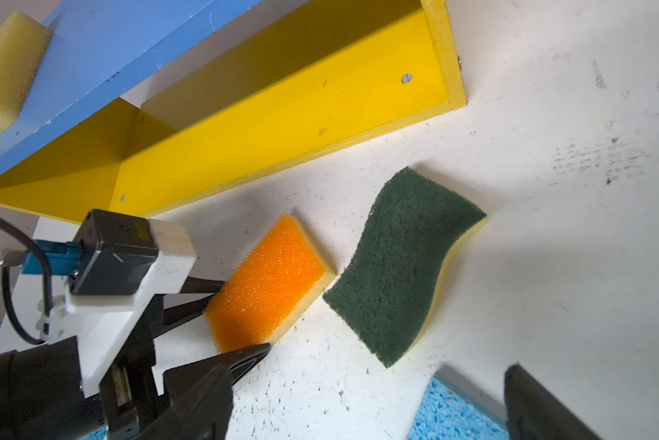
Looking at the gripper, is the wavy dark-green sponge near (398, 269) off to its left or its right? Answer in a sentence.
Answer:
To center on the wavy dark-green sponge near (398, 269), the arm must translate right.
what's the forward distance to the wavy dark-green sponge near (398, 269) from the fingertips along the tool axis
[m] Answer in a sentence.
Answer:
The forward distance from the fingertips along the tool axis to the wavy dark-green sponge near (398, 269) is 0.094 metres.
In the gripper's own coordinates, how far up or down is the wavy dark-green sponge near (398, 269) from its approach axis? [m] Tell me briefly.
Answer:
The gripper should go 0.027 metres down.
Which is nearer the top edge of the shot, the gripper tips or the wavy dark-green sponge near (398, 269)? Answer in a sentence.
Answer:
The wavy dark-green sponge near (398, 269) is closer to the top edge than the gripper tips.
